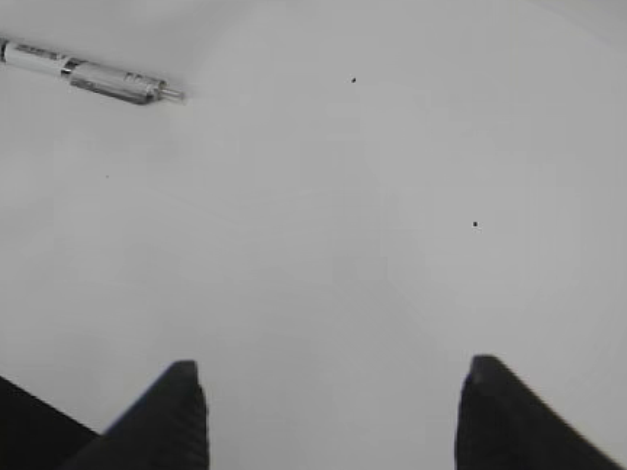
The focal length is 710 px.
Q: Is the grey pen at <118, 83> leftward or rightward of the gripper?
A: The answer is left.
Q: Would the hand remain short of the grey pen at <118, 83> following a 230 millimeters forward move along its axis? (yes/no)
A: Yes.
